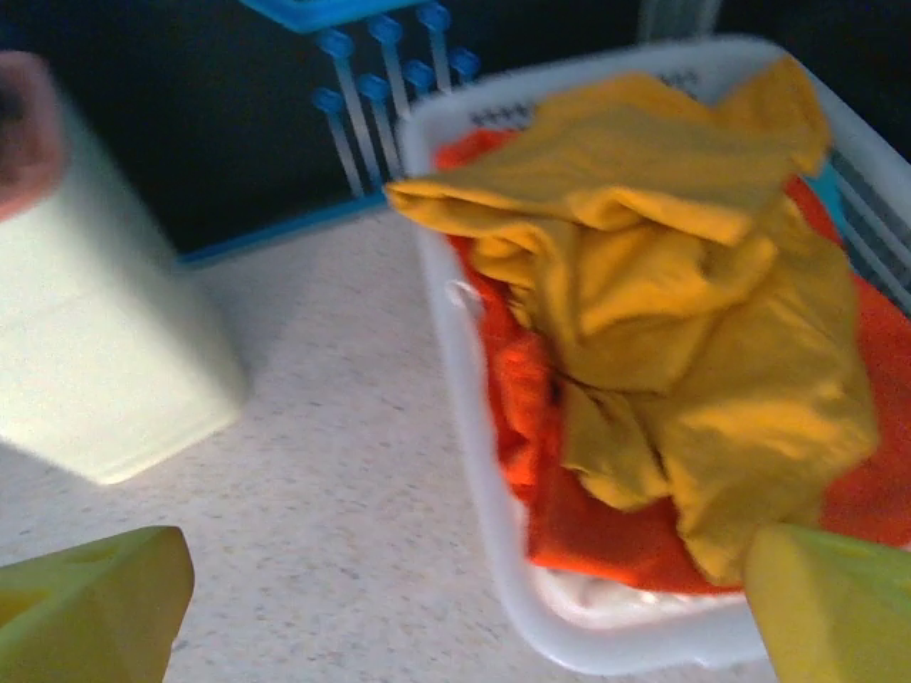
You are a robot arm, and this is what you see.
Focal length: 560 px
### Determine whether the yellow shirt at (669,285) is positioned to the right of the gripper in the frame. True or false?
true

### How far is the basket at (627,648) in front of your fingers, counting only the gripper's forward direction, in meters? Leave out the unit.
0.058

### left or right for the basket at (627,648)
right

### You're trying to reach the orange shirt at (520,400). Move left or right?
right

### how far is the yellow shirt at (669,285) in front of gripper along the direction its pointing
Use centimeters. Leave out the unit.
15.0

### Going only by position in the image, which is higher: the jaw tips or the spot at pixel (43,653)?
the jaw tips

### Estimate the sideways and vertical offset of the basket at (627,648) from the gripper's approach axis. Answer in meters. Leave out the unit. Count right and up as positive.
[0.057, -0.106]

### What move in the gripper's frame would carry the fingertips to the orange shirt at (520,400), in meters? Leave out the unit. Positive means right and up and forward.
[0.023, -0.048, 0.126]

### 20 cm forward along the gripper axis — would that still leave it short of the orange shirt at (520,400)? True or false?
false

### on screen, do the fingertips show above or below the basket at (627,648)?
above

